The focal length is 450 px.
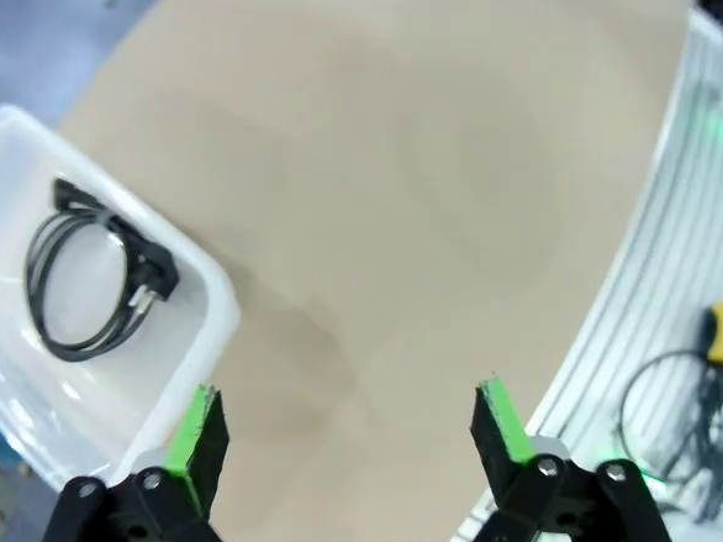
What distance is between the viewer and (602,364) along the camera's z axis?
51.1 centimetres

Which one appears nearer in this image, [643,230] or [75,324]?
[75,324]

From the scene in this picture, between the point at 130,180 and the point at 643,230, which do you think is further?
the point at 643,230

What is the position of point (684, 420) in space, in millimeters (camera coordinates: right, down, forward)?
(458, 208, 492)

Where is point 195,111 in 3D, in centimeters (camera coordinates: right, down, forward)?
(-16.9, -16.3, 41.7)

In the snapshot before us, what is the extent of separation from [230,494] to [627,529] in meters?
0.361

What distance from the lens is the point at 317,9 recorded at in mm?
437

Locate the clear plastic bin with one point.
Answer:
(210,298)

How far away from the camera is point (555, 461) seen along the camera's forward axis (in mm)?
97

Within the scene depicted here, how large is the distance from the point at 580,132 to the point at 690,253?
0.310 metres

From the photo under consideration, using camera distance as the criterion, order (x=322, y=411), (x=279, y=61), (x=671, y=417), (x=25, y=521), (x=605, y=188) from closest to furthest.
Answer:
(x=322, y=411) < (x=605, y=188) < (x=279, y=61) < (x=671, y=417) < (x=25, y=521)

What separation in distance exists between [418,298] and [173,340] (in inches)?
8.71

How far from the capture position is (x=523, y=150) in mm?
403

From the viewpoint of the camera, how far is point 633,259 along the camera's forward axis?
532 millimetres

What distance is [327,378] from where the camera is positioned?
37.0 centimetres

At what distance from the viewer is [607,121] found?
40.9cm

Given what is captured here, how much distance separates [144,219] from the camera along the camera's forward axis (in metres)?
0.281

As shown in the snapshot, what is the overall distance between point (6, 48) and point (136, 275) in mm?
2187
